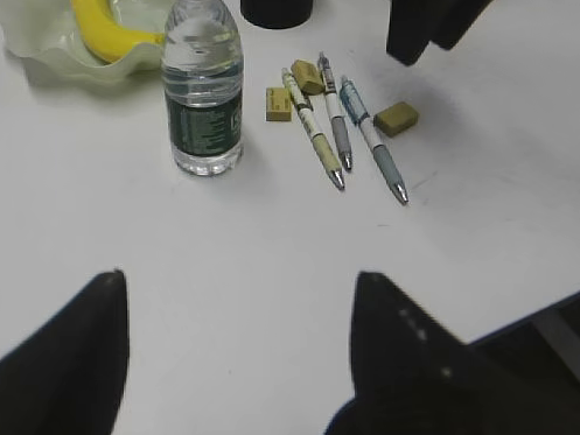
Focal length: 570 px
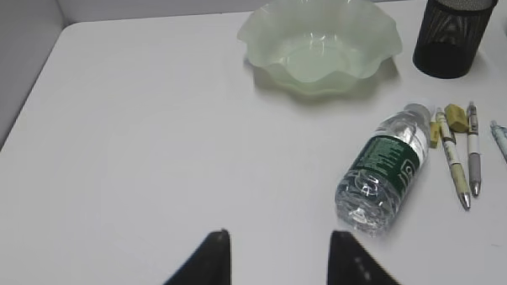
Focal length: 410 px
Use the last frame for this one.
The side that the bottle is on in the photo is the right.
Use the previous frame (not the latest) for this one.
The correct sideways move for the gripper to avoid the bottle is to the right.
